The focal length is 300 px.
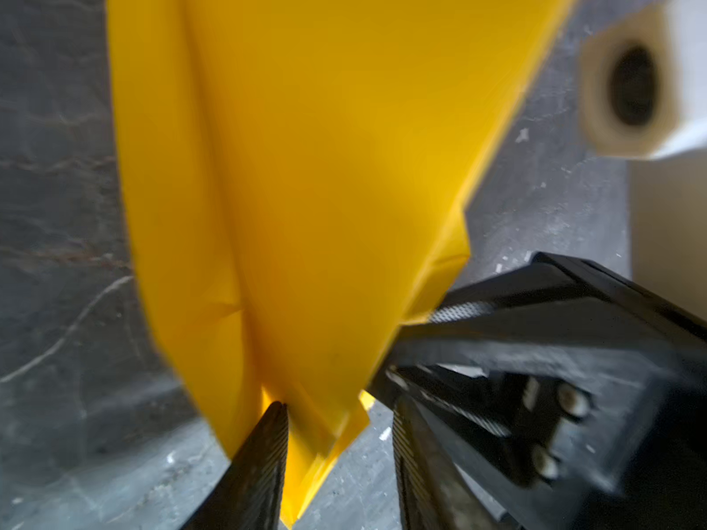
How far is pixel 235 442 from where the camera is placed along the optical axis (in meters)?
0.098

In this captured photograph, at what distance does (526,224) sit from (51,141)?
0.220 metres

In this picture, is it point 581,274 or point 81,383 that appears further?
point 581,274

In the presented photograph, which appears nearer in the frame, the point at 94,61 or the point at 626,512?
the point at 94,61

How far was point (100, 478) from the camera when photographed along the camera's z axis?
0.268 feet

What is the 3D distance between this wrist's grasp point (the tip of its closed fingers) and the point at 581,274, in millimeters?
94

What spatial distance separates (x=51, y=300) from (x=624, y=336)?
13.6 cm

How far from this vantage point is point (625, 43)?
7.2 cm

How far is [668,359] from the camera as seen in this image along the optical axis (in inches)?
2.74

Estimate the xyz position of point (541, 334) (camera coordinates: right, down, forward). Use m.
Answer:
(0.050, 0.017, 0.083)

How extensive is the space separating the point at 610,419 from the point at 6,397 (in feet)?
0.470

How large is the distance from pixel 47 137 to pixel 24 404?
57 millimetres

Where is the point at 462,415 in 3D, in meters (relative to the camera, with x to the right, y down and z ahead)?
(0.037, 0.048, 0.106)

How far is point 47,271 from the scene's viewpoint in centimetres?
6.2

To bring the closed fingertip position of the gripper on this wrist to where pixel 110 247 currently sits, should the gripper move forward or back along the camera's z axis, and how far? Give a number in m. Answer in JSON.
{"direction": "back", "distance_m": 0.029}

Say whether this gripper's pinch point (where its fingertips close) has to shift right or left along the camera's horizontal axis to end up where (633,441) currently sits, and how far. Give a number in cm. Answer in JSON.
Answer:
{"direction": "right", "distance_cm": 7.4}

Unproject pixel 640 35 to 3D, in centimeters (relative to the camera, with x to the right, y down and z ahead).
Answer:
(6.6, -4.9, 6.9)

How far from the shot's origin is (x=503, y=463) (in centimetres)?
9.9

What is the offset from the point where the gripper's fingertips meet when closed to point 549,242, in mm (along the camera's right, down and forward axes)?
(149, -63, 129)

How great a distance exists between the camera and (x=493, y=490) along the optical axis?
9.8 centimetres

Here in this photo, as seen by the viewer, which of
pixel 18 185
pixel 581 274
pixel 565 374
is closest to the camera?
pixel 18 185

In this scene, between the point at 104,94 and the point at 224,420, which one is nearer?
the point at 104,94

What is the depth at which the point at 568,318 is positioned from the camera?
0.085m

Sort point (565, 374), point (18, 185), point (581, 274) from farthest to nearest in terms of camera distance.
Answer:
point (581, 274), point (565, 374), point (18, 185)

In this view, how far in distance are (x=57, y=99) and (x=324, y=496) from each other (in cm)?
16.9

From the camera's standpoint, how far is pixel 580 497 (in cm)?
8.9

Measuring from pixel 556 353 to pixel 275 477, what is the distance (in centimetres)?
7.9
